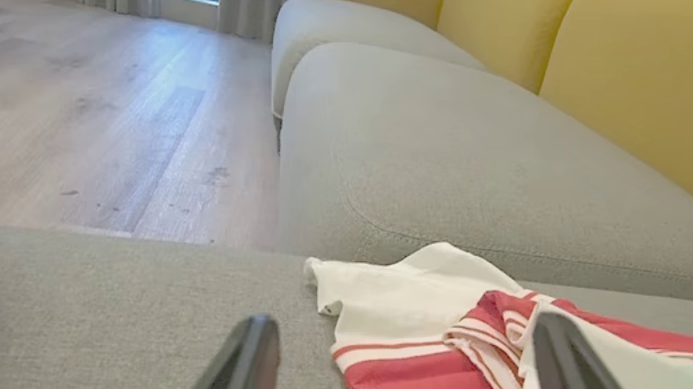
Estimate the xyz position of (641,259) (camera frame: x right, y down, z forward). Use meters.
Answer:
(0.306, 0.066, 0.649)

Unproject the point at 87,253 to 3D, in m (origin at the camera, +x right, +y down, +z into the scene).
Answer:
(-0.141, 0.033, 0.368)

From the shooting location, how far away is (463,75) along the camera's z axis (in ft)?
4.633

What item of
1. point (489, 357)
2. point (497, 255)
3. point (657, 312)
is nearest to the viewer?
point (489, 357)

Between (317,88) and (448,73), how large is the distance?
324mm

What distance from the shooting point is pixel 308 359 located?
29.6cm

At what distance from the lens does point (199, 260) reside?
1.270 ft

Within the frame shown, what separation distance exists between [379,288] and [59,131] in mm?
1521

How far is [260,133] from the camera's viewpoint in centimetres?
201.4

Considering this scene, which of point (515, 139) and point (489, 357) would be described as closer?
point (489, 357)

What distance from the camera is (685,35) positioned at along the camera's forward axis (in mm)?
1112

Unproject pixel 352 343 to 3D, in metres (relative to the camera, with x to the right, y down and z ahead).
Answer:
(0.003, 0.070, 0.301)

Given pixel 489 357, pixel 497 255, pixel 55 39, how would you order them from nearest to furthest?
1. pixel 489 357
2. pixel 497 255
3. pixel 55 39

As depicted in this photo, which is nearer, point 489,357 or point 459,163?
point 489,357

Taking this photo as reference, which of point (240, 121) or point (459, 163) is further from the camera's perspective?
point (240, 121)

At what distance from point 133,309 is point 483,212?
0.410 metres

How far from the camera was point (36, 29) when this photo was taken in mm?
2740

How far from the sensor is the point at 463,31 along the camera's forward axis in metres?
2.352

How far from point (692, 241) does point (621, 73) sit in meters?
0.686

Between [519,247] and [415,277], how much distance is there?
28.5 cm

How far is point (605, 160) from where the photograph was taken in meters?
0.949

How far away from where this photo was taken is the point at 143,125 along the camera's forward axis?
1.858m

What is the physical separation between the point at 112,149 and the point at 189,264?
1.344 meters
